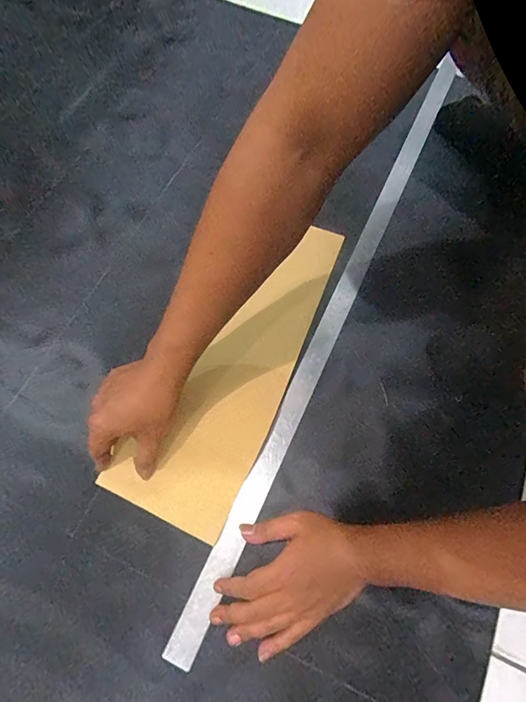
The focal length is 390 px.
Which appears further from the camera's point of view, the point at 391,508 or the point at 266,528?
the point at 391,508

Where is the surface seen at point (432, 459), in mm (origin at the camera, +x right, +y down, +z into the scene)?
(205, 131, 467)

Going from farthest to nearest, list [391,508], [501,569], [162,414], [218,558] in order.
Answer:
[391,508] > [218,558] > [162,414] > [501,569]

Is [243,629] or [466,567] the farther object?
[243,629]

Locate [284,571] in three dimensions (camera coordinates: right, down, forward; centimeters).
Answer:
(2.1, 21.3, 37.3)

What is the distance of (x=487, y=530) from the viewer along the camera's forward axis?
0.317 meters

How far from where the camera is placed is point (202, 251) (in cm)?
32.3

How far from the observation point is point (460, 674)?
0.383 metres

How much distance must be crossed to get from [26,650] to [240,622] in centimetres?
28.6

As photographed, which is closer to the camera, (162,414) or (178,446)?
(162,414)

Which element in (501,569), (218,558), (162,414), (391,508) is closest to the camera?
(501,569)

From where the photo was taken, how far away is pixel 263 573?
37.8 cm

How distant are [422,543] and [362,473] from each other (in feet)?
0.453

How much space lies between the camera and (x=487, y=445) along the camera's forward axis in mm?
457

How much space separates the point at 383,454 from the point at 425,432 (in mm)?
58

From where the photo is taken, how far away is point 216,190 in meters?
0.304

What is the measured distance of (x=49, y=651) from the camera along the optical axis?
1.494 feet

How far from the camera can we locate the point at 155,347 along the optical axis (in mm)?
363

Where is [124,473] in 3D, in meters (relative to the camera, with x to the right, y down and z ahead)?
(-0.156, 0.137, 0.434)

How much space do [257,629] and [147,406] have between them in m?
0.242

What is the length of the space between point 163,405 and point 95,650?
1.061ft

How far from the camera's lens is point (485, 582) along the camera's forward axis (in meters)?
0.294

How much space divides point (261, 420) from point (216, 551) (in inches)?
5.85
